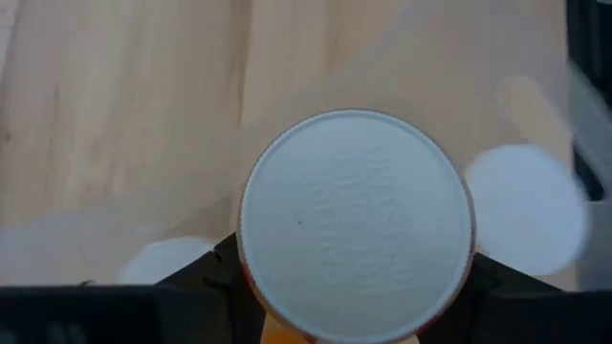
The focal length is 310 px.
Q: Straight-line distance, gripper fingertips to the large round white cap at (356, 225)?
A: 5.1 cm.
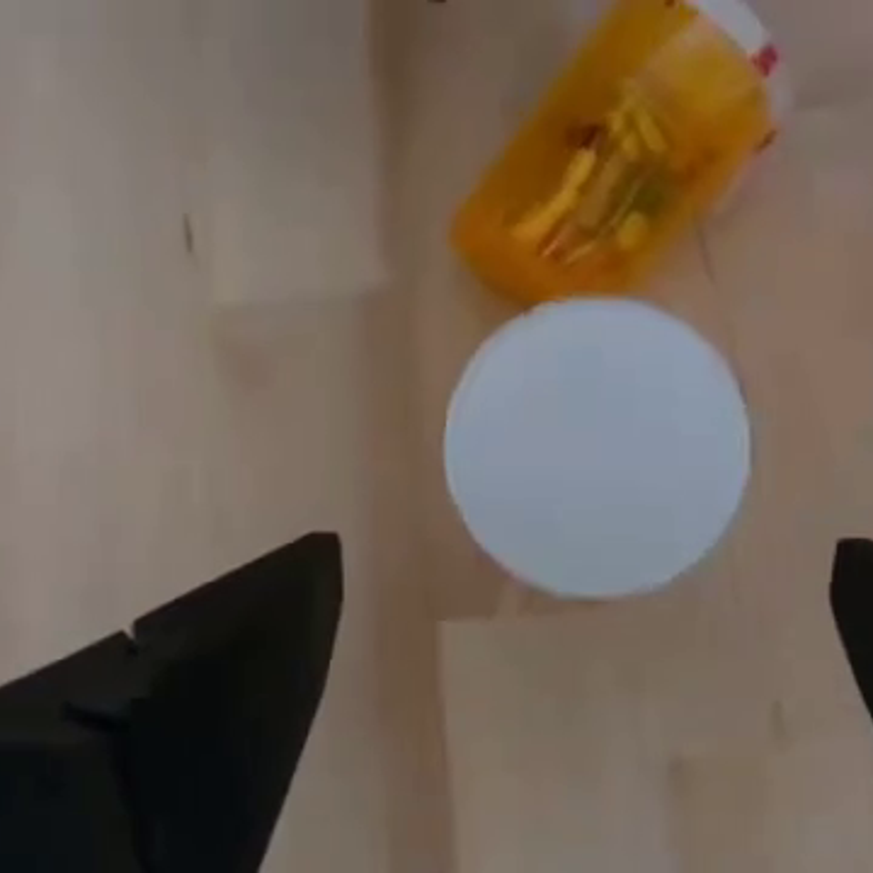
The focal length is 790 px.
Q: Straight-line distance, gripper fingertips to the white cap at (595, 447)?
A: 1.9 cm.
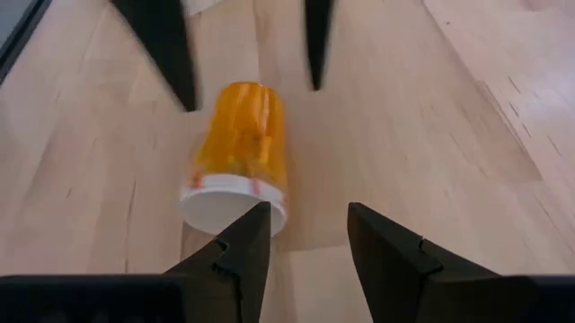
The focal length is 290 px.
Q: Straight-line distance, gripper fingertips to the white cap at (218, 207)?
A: 3.5 cm.
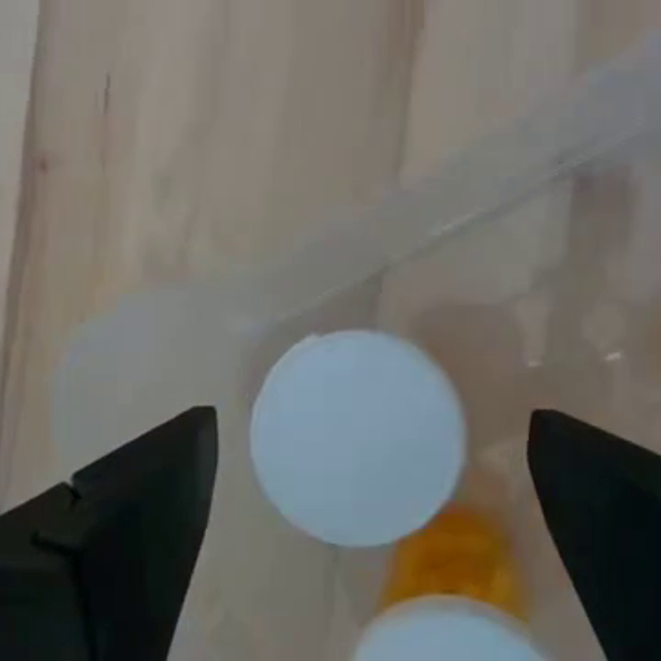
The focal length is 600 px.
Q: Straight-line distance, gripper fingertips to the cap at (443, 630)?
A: 5.1 cm.
